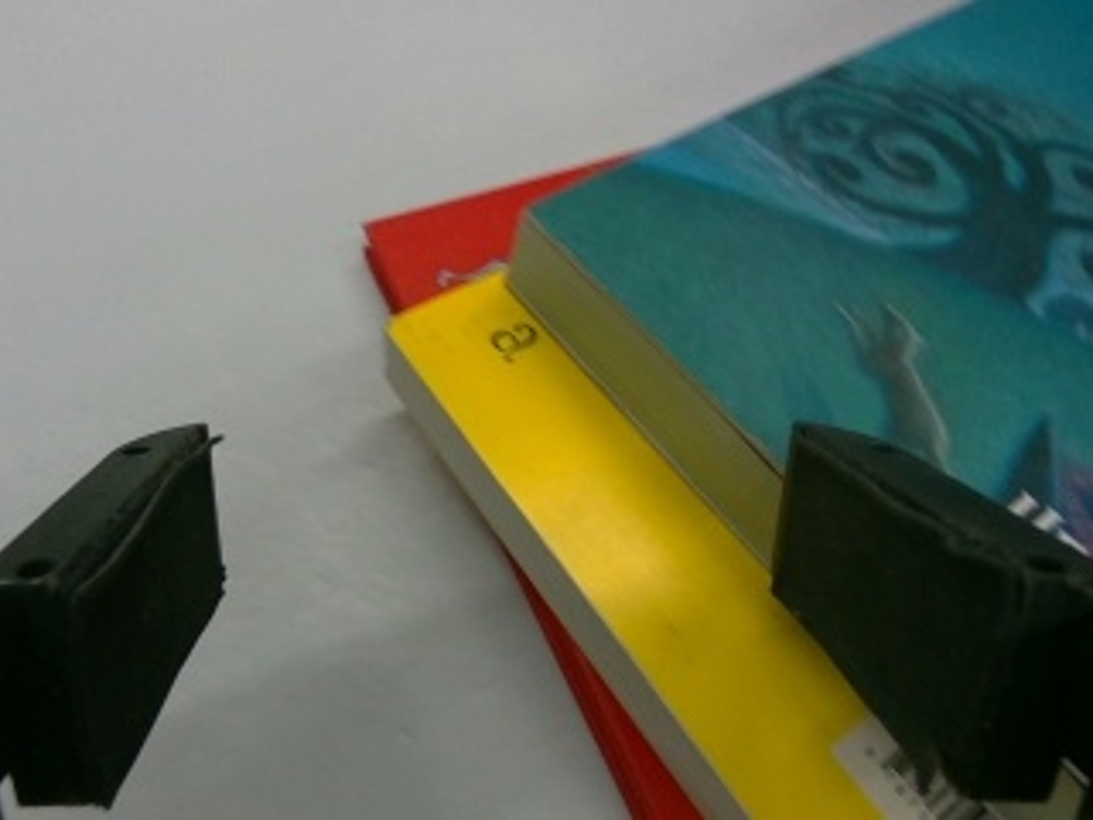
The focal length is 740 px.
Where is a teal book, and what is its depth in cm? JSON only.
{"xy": [865, 264], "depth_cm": 13.4}
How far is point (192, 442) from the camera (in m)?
0.090
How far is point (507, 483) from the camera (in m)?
0.126
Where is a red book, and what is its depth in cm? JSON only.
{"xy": [432, 247], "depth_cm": 17.3}
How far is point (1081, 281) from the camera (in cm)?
13.4
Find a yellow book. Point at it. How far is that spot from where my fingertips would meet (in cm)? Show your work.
Where the fingertips would meet: at (504, 459), depth ≈ 11.4 cm
Yellow book: at (770, 743), depth ≈ 10.5 cm
Ahead = object depth - fingertip depth = 10.5 - 11.4 = -0.9 cm
Right of the fingertips ≈ 3.7 cm
Down from the fingertips ≈ 4.0 cm
Total distance = sqrt(ahead^2 + right^2 + down^2) = sqrt((-0.9)^2 + 3.7^2 + 4.0^2) = 5.5 cm
